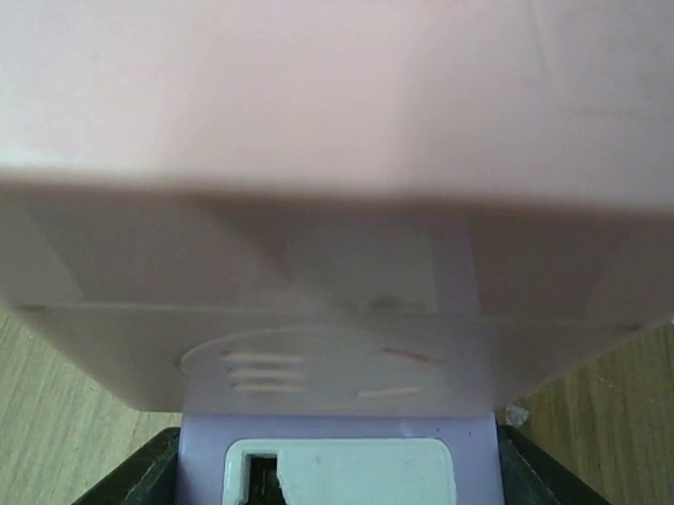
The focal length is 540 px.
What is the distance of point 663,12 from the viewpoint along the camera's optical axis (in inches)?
1.35

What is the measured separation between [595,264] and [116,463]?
0.107 meters

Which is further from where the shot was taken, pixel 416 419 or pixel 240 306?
pixel 416 419

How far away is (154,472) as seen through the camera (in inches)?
2.79

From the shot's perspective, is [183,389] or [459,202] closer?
[459,202]

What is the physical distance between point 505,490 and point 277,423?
1.32 inches

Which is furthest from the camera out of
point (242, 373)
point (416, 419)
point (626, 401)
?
point (626, 401)

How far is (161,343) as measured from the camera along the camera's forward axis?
48mm

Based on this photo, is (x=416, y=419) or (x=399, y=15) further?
(x=416, y=419)

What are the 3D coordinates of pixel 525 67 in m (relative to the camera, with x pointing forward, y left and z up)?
(0.031, -0.011, 0.011)

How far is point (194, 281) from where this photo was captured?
0.037 m

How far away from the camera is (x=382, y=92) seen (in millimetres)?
29

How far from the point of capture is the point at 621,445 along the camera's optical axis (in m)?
0.110

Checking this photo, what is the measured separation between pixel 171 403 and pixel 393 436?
3.2 cm

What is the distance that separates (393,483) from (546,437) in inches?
2.01

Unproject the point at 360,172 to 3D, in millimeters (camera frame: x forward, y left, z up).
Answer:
(27, -1, 4)

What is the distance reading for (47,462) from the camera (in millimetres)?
109

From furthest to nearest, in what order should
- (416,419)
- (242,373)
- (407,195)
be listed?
1. (416,419)
2. (242,373)
3. (407,195)

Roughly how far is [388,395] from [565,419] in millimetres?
67

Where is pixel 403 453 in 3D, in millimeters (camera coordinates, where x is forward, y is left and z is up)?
(76, -10, -29)

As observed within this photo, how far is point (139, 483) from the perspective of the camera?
0.223ft

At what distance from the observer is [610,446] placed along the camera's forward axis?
0.359 feet

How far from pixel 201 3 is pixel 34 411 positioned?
4.41 inches
